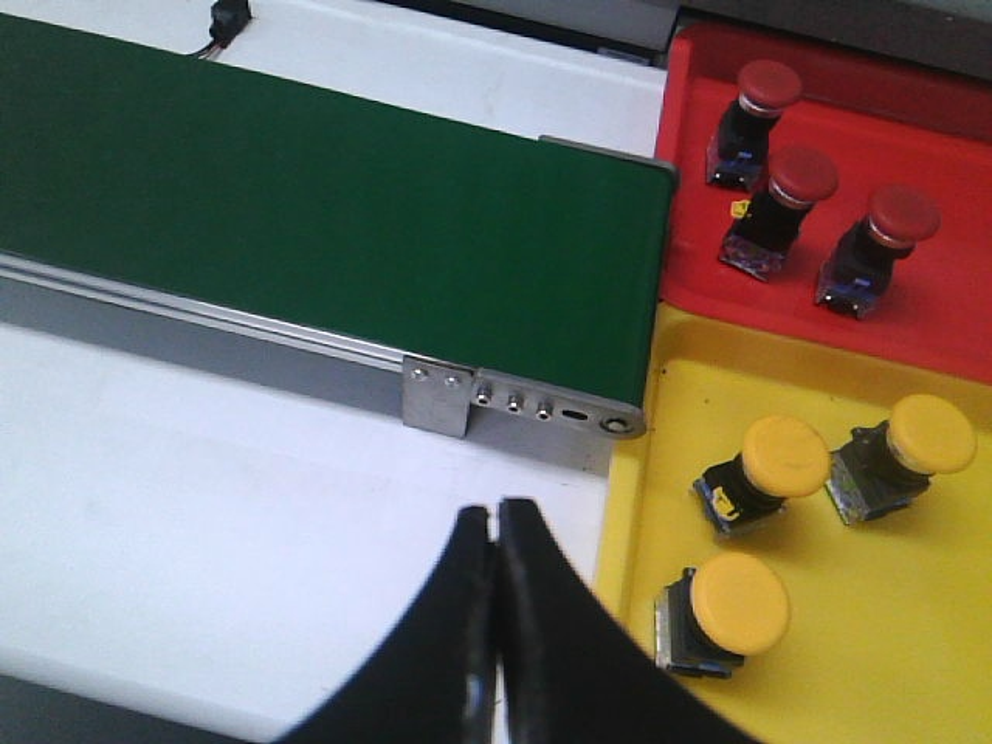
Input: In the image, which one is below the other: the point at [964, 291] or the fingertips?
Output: the fingertips
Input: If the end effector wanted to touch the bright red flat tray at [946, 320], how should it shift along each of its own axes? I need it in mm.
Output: 270 millimeters to the right, 73 millimeters down, 348 millimeters forward
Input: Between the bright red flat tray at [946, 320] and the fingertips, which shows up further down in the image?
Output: the fingertips
